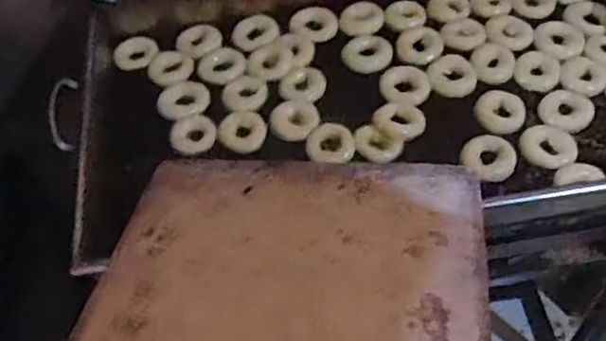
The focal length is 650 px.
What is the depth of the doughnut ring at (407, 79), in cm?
96.7
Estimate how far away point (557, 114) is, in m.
0.932
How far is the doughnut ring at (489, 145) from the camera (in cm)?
89.6
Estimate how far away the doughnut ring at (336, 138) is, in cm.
92.6
